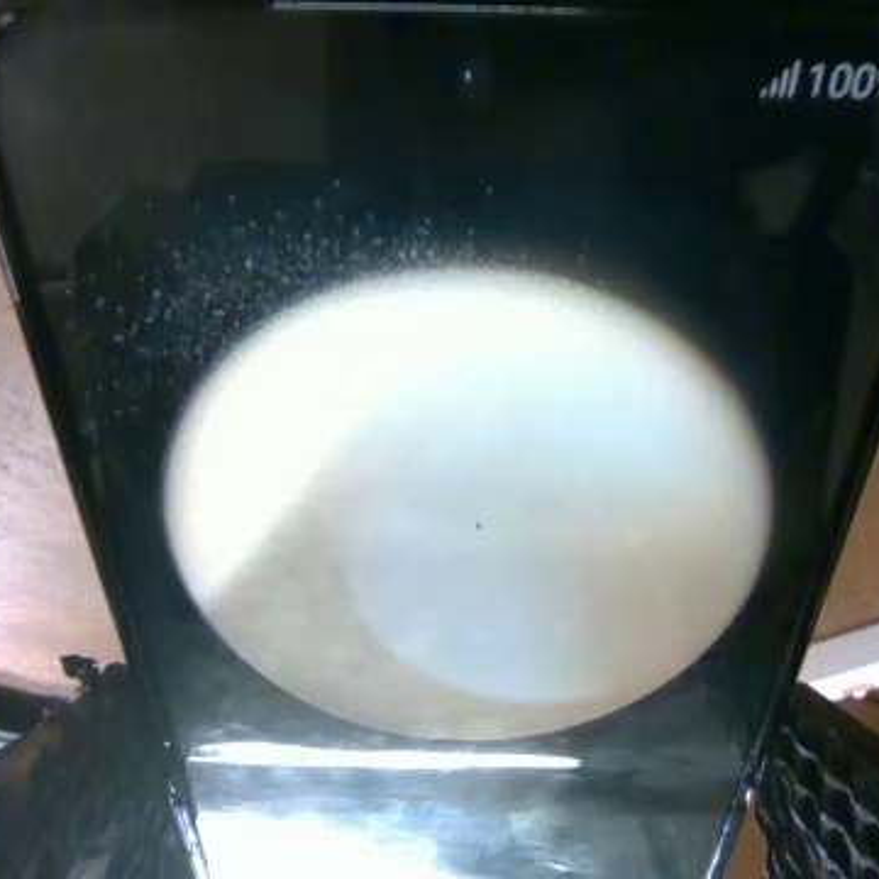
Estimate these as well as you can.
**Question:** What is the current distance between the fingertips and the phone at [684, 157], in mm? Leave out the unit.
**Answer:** 68

